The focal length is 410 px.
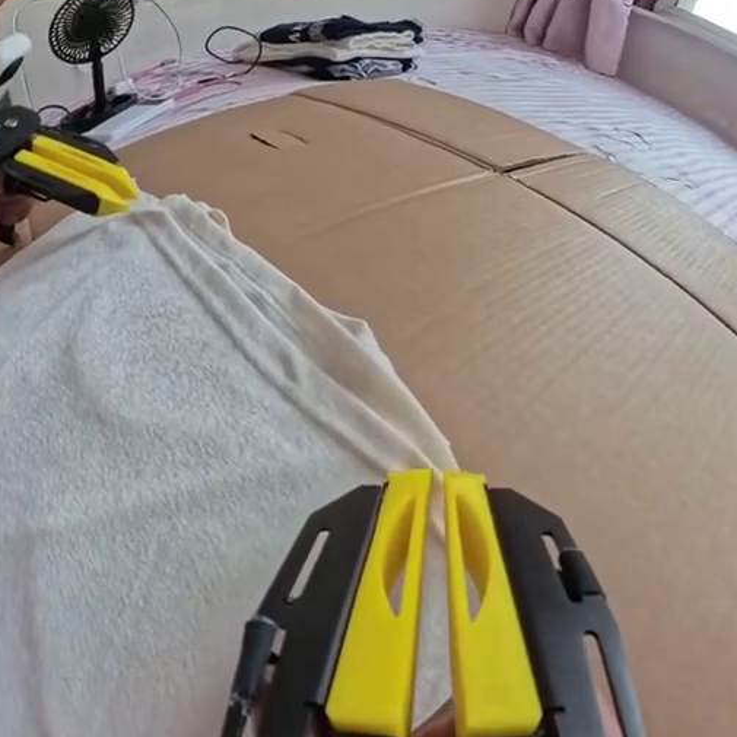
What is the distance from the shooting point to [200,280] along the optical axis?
419 millimetres

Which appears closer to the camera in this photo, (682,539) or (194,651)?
(194,651)

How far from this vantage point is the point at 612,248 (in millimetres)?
527

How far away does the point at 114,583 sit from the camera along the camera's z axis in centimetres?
22.7

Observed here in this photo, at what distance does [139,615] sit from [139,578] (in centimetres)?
2.4

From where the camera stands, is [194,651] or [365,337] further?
[365,337]

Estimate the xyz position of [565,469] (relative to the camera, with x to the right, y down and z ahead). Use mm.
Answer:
(155, 74, 293)

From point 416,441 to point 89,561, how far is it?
0.816 ft

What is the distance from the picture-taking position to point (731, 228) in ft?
2.510

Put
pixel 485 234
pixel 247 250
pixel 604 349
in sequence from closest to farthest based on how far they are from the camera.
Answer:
pixel 604 349 < pixel 247 250 < pixel 485 234

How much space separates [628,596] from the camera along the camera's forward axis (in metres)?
0.223

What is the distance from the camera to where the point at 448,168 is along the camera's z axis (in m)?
0.652

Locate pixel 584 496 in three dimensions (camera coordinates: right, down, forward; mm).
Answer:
(167, 93, 277)

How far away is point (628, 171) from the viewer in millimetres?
764

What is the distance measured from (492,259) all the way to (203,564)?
430mm

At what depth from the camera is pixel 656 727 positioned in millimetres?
156

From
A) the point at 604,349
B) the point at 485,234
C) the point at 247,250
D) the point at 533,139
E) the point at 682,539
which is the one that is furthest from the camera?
the point at 533,139

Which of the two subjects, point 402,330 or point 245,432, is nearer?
point 245,432

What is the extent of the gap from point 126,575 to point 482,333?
1.171 feet

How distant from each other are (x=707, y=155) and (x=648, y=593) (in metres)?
1.835

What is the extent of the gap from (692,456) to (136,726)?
49.6 centimetres

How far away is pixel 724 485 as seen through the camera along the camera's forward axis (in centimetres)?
28.1

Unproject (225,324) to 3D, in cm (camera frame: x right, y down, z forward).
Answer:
(-13.0, -4.4, 37.5)
